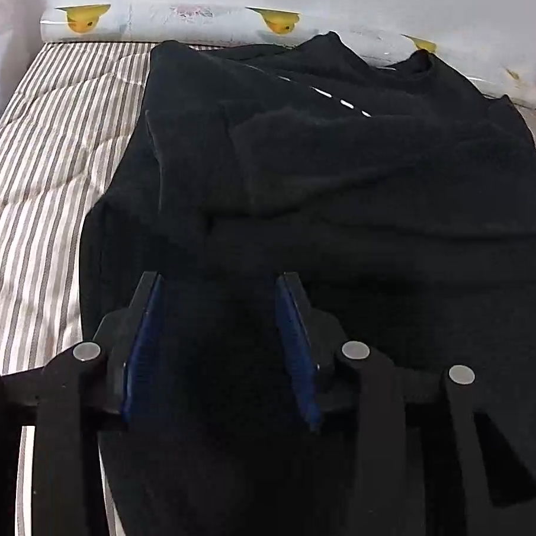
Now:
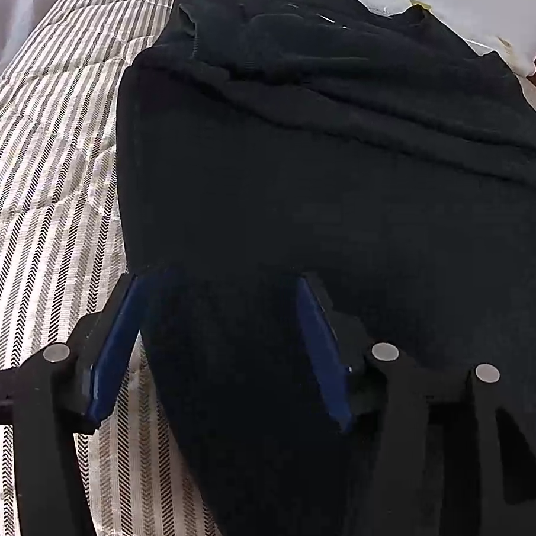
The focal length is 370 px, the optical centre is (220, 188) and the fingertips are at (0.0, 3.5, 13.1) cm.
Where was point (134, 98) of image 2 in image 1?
[98, 255]
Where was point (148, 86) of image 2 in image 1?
[115, 239]
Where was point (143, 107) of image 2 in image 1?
[107, 274]
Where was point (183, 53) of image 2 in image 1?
[150, 197]
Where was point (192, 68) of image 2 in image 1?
[164, 223]
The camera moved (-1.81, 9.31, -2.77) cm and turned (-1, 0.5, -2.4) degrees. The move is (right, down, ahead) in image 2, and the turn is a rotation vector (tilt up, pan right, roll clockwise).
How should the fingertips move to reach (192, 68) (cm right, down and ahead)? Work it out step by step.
Same point in image 1: (164, 223)
Lens distortion: small
Corrected for the turn = (164, 223) rotated by (1, -0.5, 2.4) degrees = (159, 214)
Disparity in y = 214 - 68 = 146 px
Pixels from centre = 214 - 188 = 26 px
Depth = (focal length · move down - pixels from centre · move ahead) / disparity = (370 · 9.31 - 26 · (-2.77)) / 146 = (3444.7 - (-72.02)) / 146 = 3516.72 / 146 = 24.1 cm
Right of the camera ≈ -1.9 cm
Down from the camera ≈ -8.1 cm
Offset = (right, down, depth) - fingertips = (-1.9, -8.1, 24.1) - (0.0, 3.5, 13.1) = (-1.9, -11.6, 11.0) cm
Between the fingers? no
